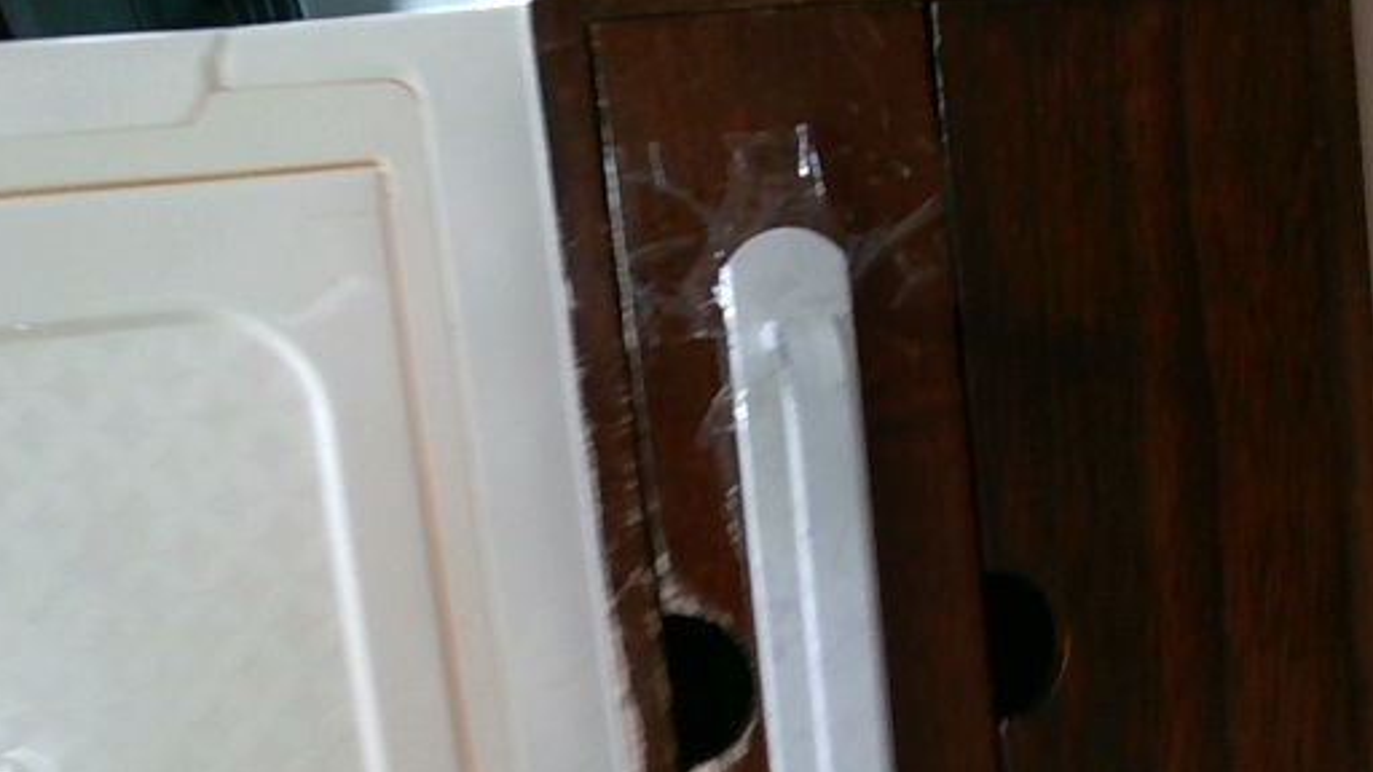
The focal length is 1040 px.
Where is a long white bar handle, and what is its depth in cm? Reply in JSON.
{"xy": [821, 660], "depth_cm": 24.4}
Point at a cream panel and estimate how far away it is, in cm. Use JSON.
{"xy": [162, 553], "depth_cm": 25.3}
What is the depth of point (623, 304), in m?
0.244
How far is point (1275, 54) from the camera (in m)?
0.265
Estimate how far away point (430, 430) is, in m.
0.256
